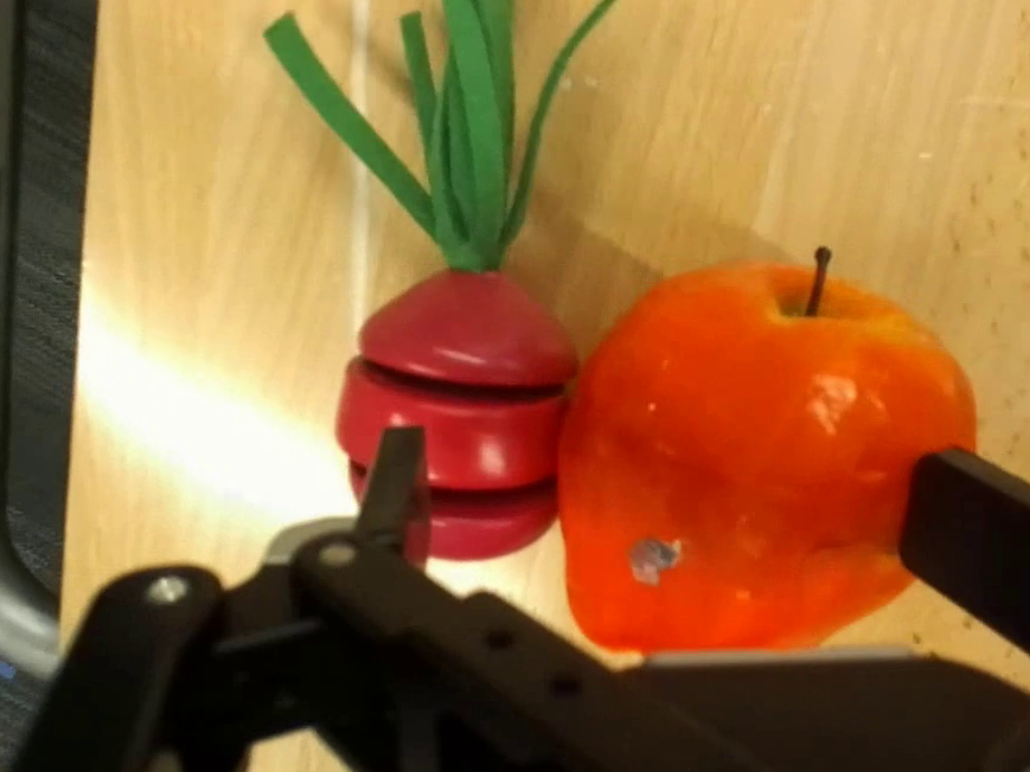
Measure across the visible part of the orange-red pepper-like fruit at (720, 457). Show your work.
Actual size ≈ 6.5 cm
Edge pixels: (560, 460), (925, 454)
Size in the image = √((925 − 560)² + (460 − 454)²) = 365 px
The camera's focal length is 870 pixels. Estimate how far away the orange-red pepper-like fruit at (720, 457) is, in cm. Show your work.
Depth = focal length × actual size / size in the image = 870 × 6.5 / 365 = 15.5 cm
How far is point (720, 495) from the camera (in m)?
0.14
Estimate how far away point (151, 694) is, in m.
0.08
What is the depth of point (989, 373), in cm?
20.6
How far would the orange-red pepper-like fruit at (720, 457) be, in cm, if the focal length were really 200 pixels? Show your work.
Depth = focal length × actual size / size in the image = 200 × 6.5 / 365 = 3.6 cm
